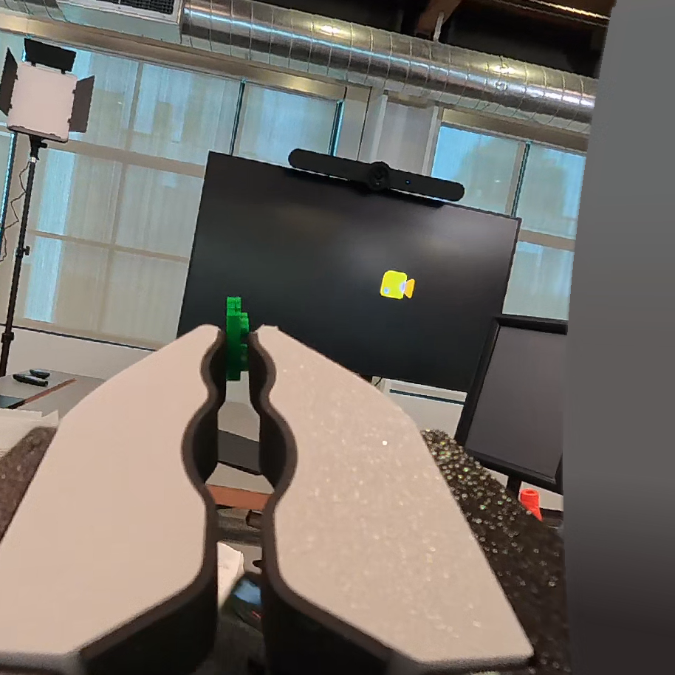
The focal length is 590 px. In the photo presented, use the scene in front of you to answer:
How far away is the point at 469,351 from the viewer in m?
3.35

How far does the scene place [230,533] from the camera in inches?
39.62

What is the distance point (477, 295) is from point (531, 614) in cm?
335.8

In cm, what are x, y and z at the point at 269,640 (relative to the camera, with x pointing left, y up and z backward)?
(0.9, -4.0, -7.5)

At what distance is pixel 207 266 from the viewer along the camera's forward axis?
297.1 centimetres

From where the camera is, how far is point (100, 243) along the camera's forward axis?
4.17 meters

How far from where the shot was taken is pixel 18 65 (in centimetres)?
196.7

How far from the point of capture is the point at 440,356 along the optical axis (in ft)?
10.84

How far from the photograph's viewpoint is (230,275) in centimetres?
300.3

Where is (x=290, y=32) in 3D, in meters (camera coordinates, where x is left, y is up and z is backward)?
(0.315, 1.770, -3.637)

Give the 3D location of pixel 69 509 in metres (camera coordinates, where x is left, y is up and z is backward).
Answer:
(0.036, -0.024, -0.074)

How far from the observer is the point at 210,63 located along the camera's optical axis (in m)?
4.26

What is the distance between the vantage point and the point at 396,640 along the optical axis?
6.5 cm
